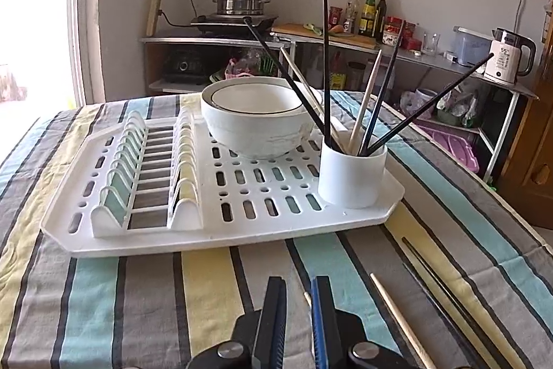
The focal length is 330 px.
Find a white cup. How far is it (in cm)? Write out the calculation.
Position in the image: (348, 182)
Edges: (319, 174), (383, 178)
Span in pixels = sqrt((383 - 319)**2 + (178 - 174)**2) = 64 px
Actual span ~ 6.6 cm
Distance = focal length * actual span / span in pixels = 330 * 6.6 / 64 = 34.0 cm
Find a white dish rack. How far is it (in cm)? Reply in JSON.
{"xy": [155, 185], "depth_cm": 34.8}
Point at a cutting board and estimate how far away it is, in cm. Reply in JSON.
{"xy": [289, 28], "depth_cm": 133.4}
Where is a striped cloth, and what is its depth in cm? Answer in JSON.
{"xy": [57, 327], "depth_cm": 19.1}
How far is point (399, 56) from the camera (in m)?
1.195
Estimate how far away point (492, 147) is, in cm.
140.1
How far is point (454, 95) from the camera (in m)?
1.469
